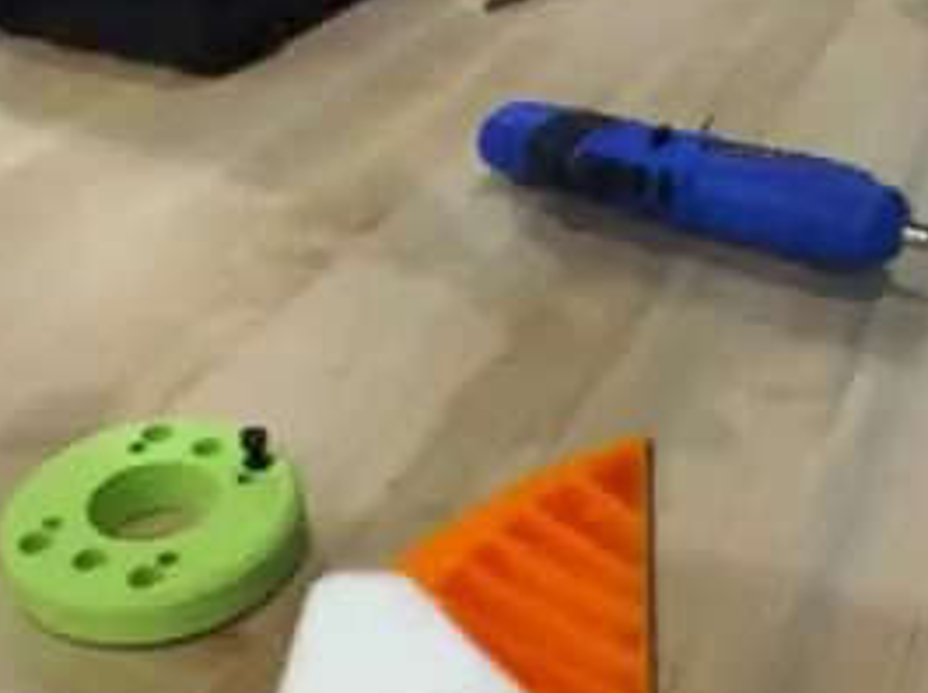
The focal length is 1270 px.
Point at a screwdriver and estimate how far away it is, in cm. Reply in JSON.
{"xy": [803, 208], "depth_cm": 54.4}
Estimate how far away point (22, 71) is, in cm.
69.9
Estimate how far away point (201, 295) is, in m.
0.527
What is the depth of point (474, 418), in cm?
47.1
